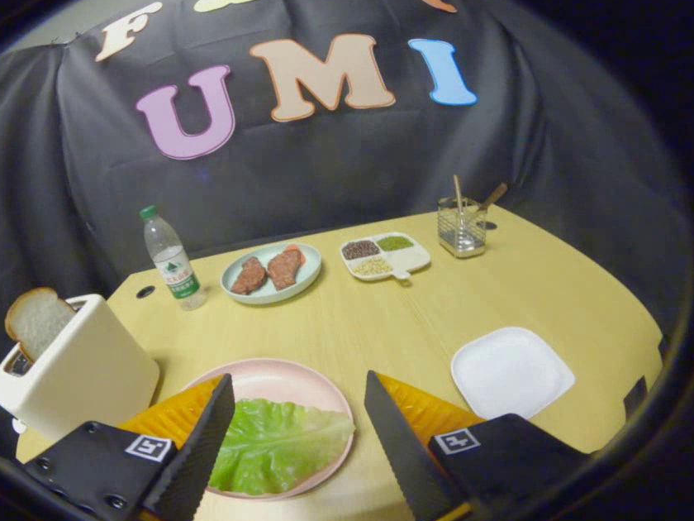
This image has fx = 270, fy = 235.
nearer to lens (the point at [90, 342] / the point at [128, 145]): The point at [90, 342].
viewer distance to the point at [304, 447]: 179 millimetres.
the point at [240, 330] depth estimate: 392 millimetres.
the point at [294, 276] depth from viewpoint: 510 millimetres.
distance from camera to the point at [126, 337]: 249 millimetres.
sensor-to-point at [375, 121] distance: 681 millimetres.
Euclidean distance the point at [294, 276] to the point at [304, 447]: 371 millimetres.
